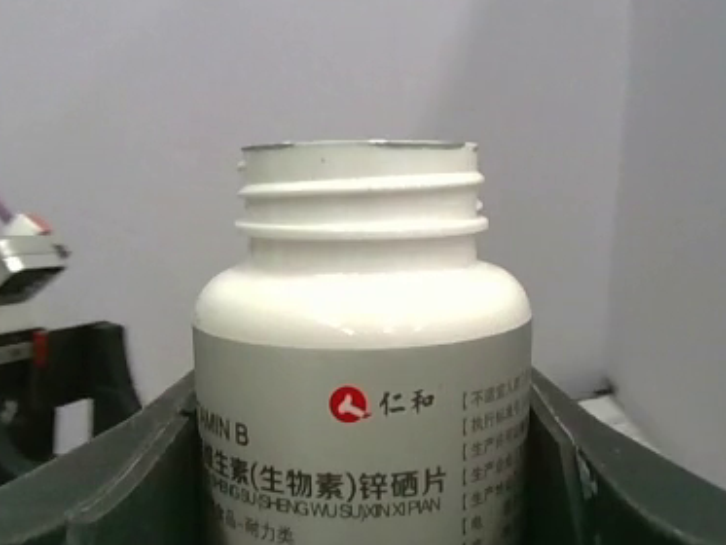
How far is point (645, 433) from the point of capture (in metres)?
1.019

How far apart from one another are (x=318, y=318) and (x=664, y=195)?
2.947 feet

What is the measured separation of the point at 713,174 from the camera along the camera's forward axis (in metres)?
0.812

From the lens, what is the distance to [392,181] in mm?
96

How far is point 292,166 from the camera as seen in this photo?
0.098m

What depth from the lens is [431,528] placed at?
0.096m

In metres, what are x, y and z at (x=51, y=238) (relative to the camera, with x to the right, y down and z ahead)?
(-0.184, -0.020, 0.454)

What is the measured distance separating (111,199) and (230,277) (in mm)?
781

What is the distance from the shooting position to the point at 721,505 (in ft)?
0.256

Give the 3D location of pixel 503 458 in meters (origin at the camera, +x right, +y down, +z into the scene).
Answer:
(0.019, 0.025, 0.102)

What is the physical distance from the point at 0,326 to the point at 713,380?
2.431 ft

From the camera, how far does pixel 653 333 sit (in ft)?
3.179

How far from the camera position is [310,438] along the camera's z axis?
0.094 m

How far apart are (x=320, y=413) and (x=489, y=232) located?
893mm

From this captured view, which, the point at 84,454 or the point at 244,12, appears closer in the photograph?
the point at 84,454

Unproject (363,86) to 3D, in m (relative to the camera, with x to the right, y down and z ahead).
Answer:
(0.000, -0.208, 0.856)

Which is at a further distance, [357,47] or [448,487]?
[357,47]

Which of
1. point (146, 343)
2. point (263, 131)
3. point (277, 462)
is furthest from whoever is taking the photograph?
point (146, 343)

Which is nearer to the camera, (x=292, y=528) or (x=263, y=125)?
(x=292, y=528)

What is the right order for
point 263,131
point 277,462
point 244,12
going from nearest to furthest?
1. point 277,462
2. point 244,12
3. point 263,131

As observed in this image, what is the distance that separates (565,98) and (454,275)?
0.876 meters

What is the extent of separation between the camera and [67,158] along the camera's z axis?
0.812 metres
